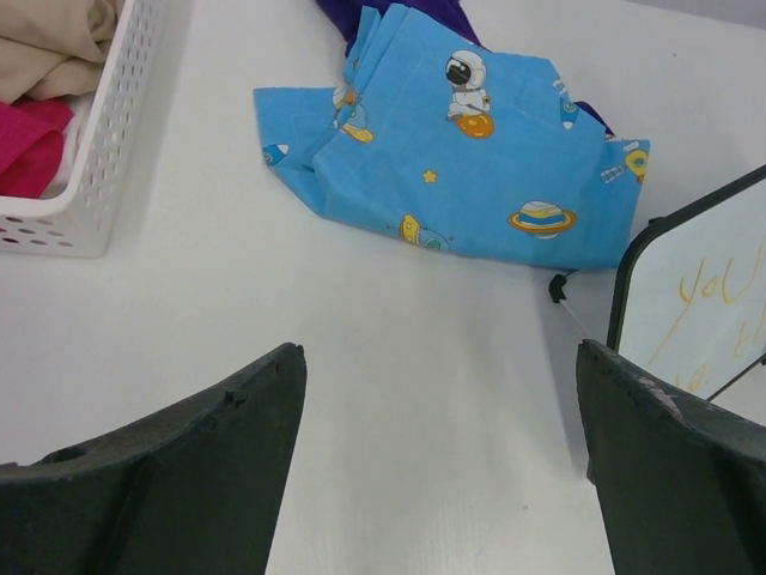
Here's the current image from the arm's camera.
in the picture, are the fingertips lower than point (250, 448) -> no
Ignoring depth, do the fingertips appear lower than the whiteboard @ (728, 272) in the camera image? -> yes
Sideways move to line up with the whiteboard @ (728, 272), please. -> 6.8 inches to the right
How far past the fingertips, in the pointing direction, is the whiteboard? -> 4.8 inches
